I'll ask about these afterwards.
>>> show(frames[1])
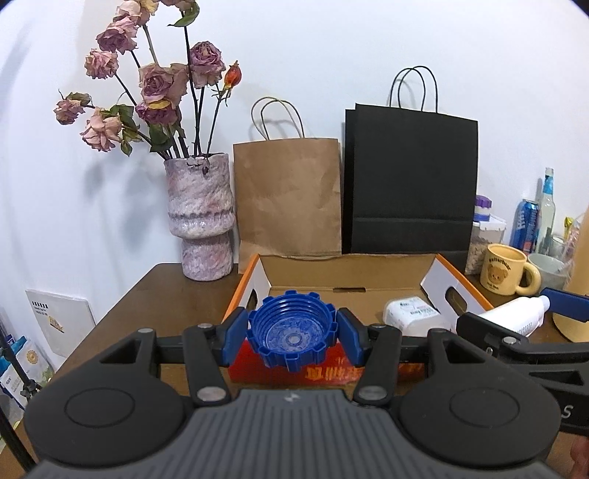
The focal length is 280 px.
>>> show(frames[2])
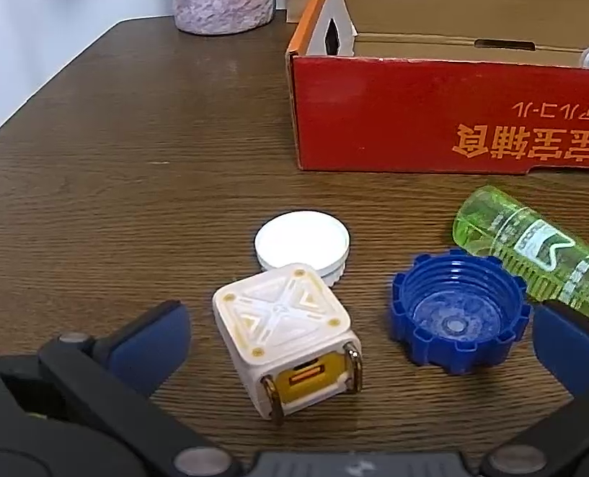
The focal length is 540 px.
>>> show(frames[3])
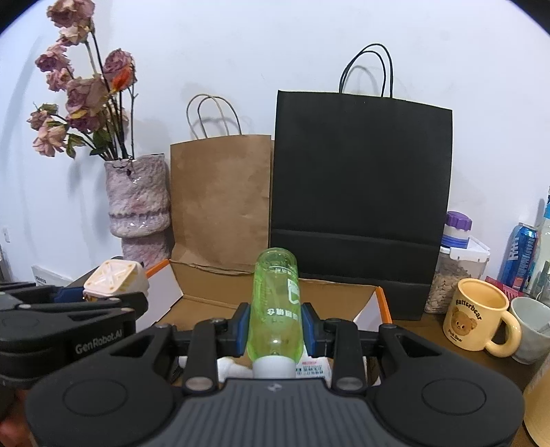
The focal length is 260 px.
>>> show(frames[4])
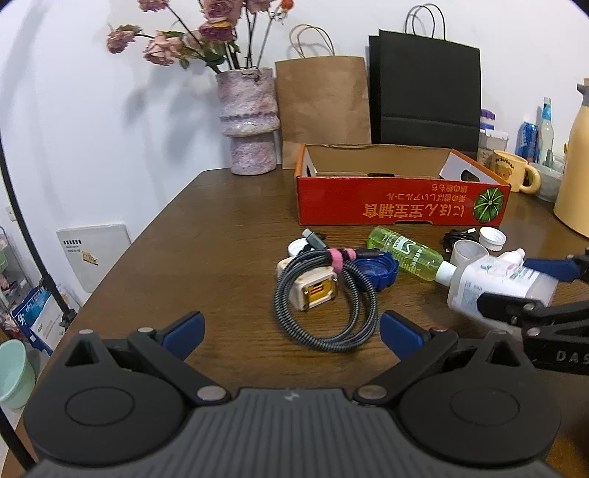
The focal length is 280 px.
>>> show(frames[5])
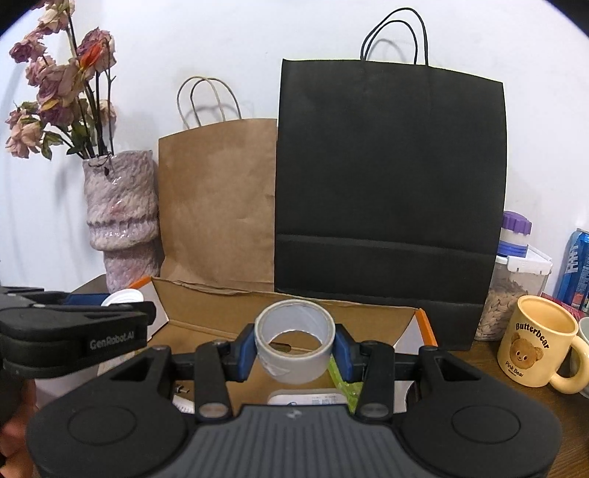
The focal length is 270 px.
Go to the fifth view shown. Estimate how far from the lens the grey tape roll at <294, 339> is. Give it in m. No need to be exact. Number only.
0.31
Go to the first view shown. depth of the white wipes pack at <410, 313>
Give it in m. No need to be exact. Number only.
0.33
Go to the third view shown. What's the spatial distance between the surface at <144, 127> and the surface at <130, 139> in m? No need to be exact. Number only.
0.05
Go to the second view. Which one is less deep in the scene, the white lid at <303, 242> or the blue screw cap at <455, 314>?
blue screw cap
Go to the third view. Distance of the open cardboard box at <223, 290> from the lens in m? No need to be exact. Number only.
0.39
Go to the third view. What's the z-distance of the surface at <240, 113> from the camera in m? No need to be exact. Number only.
0.43
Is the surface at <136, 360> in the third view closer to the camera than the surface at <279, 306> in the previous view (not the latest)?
yep
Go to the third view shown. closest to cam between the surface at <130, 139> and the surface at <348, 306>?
surface at <348, 306>
